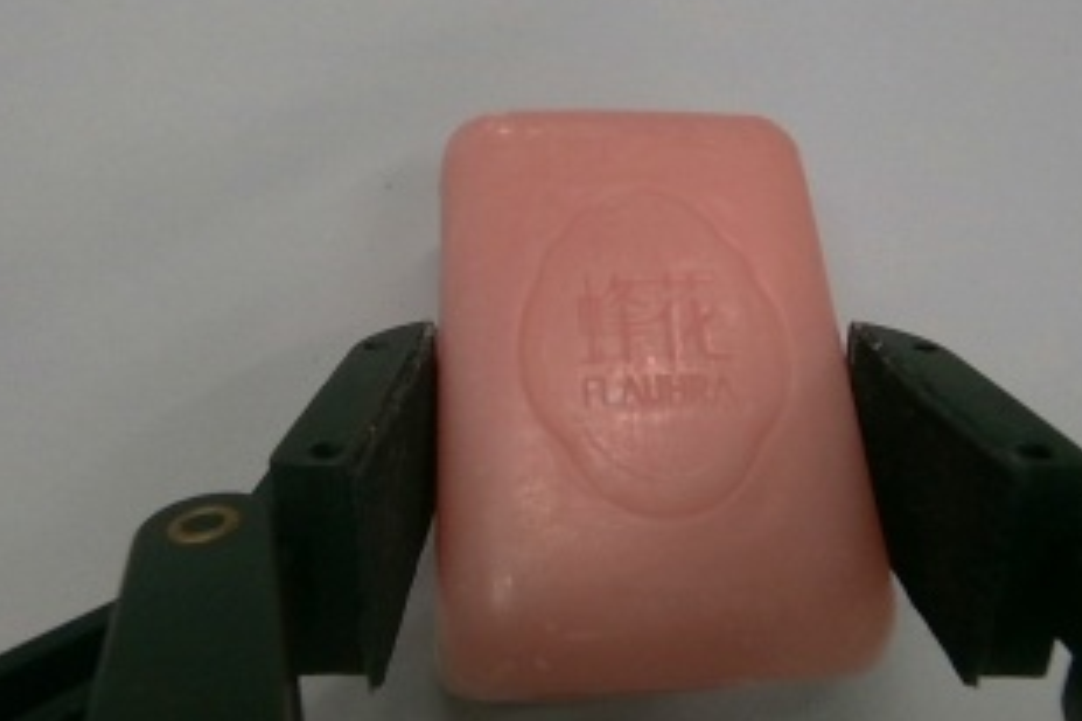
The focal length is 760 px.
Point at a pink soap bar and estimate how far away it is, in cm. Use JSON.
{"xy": [660, 554], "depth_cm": 7.5}
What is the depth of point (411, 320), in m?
0.123
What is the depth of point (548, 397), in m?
0.079
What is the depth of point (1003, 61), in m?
0.156
